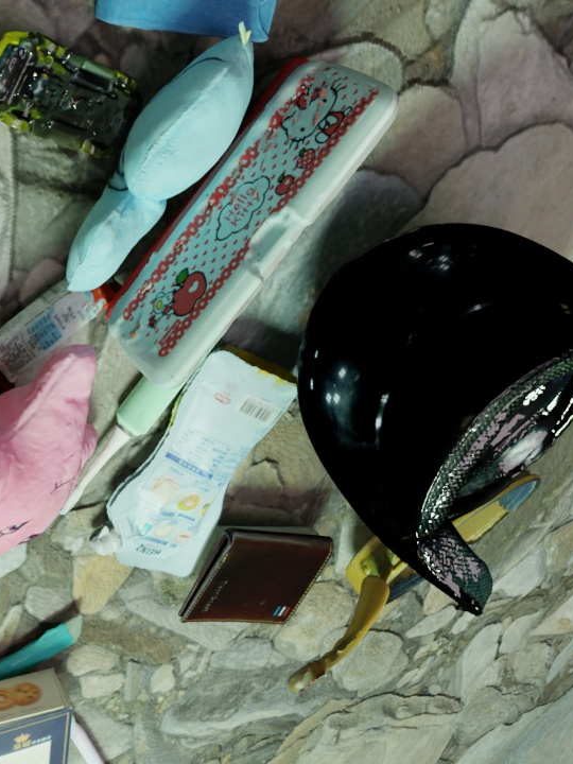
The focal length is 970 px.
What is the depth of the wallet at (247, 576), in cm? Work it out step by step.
Edges: (180, 618), (331, 539)
Physical size ≈ 14.4 cm
Apparent size = √((331 - 180)² + (618 - 539)²) = 170 px
Distance = focal length · physical size / apparent size = 970 · 14.4 / 170 = 82.2 cm
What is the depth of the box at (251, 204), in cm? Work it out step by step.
Edges: (358, 72), (134, 363)
Physical size ≈ 21.5 cm
Apparent size = √((358 - 134)² + (363 - 72)²) = 367 px
Distance = focal length · physical size / apparent size = 970 · 21.5 / 367 = 56.8 cm
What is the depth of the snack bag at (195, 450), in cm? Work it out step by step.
Edges: (253, 358), (131, 566)
Physical size ≈ 18.0 cm
Apparent size = √((253 - 131)² + (566 - 358)²) = 241 px
Distance = focal length · physical size / apparent size = 970 · 18.0 / 241 = 72.4 cm
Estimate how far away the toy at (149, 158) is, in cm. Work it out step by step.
Edges: (252, 56), (69, 256)
Physical size ≈ 15.1 cm
Apparent size = √((252 - 69)² + (256 - 56)²) = 271 px
Distance = focal length · physical size / apparent size = 970 · 15.1 / 271 = 54.0 cm
